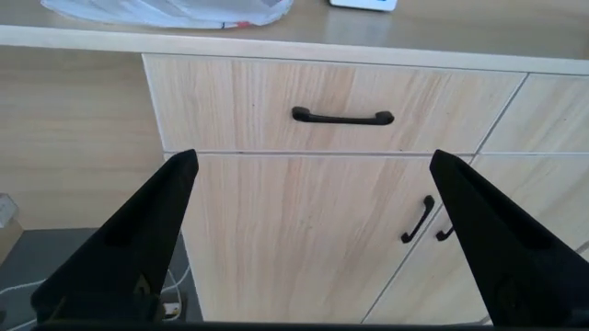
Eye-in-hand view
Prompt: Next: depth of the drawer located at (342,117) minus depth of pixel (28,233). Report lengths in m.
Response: approximately -0.757m

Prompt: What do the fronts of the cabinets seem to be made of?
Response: They seem to be made of pale wood or a wood-look board.

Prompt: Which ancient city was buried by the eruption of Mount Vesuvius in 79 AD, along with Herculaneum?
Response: The city of Pompeii was buried by that eruption.

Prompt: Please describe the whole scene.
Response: A light wood-grain cabinet with black handles sits beneath a countertop, and everything on it is shut. A crumpled pale plastic item and part of a white device rest on the counter, while some pale cables lie in the dark area at the lower left. Two black gripper fingers reach in from the left and right sides.

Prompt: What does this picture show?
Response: It shows a gripper's view of closed, light wood-grain cabinets with black handles under a countertop.

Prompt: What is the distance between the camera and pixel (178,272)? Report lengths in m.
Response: approximately 1.080m

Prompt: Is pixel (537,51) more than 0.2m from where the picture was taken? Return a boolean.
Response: true

